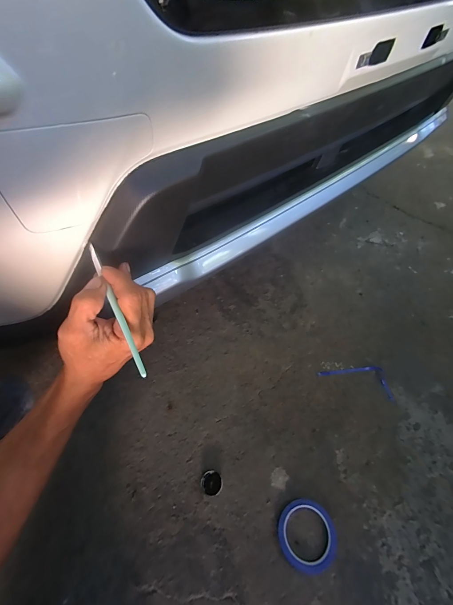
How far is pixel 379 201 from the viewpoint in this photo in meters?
1.10

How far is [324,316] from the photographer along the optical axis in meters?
0.78

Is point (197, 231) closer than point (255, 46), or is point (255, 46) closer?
point (255, 46)

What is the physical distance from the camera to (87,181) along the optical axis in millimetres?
236

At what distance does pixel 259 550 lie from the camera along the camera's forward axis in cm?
48.3

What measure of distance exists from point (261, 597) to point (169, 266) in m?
0.55

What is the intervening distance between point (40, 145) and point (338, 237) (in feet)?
3.08

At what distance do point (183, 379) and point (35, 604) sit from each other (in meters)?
0.42

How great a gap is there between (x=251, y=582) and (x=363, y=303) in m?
0.68

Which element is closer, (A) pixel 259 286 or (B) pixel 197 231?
(B) pixel 197 231

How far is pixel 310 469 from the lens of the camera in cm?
55.8

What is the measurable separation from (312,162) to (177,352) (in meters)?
0.52

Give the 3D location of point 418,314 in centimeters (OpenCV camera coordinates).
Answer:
(54.1, 3.4, 78.2)

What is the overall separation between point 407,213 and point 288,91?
999mm

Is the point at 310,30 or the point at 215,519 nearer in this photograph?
the point at 310,30

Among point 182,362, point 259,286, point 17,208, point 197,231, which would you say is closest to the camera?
point 17,208

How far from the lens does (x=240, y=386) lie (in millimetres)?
656

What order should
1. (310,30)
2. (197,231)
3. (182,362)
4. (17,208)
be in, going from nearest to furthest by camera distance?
(17,208), (310,30), (197,231), (182,362)

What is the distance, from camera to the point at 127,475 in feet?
1.78

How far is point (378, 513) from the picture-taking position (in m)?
0.52

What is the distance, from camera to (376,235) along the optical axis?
3.206 ft

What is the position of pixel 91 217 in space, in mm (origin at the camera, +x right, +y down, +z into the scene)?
(-129, -81, 264)

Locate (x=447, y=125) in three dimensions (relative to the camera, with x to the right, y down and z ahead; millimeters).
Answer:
(1262, -1011, 1583)
